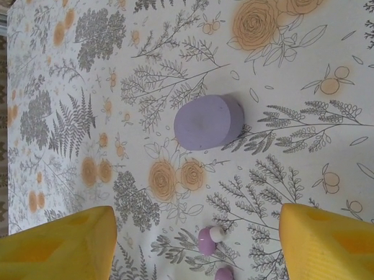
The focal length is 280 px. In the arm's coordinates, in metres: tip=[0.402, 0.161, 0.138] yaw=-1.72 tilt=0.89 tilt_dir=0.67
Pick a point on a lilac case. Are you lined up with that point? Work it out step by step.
Lilac case: pixel (207, 123)
Where the gripper would land, going straight down: (322, 180)
Error right in the picture ≈ -0.072 m
Error up in the picture ≈ 0.042 m
Picture right, in the arm's axes = (cos(yaw), sin(yaw)) = (cos(-1.72), sin(-1.72)) = (-0.149, -0.989)
Picture up, in the arm's axes = (-sin(yaw), cos(yaw)) = (0.989, -0.149)
Move = error right × picture right + error up × picture up = -0.072 × (-0.149, -0.989) + 0.042 × (0.989, -0.149) = (0.052, 0.065) m
Goal = tip + move = (0.402, 0.161) + (0.052, 0.065) = (0.454, 0.226) m
Distance to move = √(0.052² + 0.065²) = 0.083 m
Lined up (within 0.02 m)? 0.083 ≥ 0.02, so no
